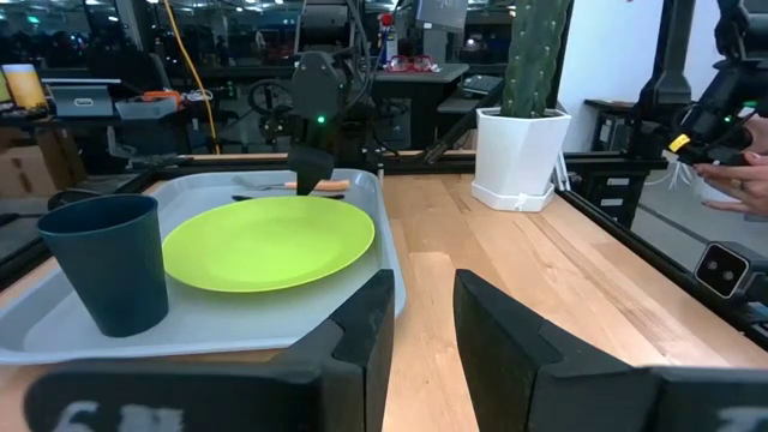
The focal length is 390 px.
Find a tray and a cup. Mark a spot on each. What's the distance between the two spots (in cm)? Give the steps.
Tray: at (217, 322), depth ≈ 35.0 cm
Cup: at (100, 233), depth ≈ 28.1 cm
Gap across the image ≈ 10.0 cm
Depth gap = 35.0 − 28.1 = 6.9 cm
Straight-line distance = √(gap across the image² + depth gap²) = √(10.0² + 6.9²) = 12.1 cm
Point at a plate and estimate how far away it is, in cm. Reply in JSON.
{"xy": [270, 244], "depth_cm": 47.9}
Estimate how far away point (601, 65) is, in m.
2.323
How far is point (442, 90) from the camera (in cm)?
110.8
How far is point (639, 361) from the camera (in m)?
0.306
